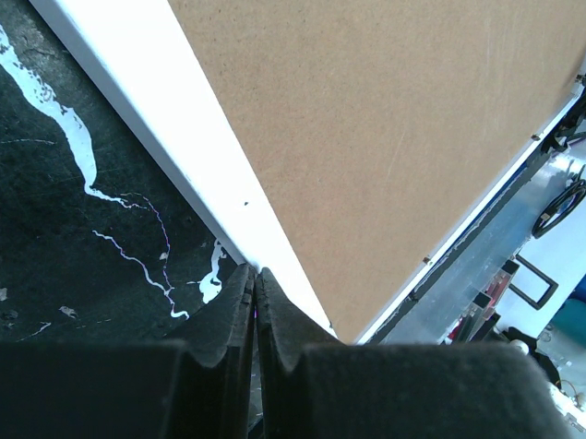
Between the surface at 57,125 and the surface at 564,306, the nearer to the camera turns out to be the surface at 57,125.
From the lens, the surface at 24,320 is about 4.6 inches away.
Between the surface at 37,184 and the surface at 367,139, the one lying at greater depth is the surface at 367,139.
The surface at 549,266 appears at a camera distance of 95.7 inches.
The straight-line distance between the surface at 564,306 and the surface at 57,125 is 117.0 inches.
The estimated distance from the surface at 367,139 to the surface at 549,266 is 106.1 inches.
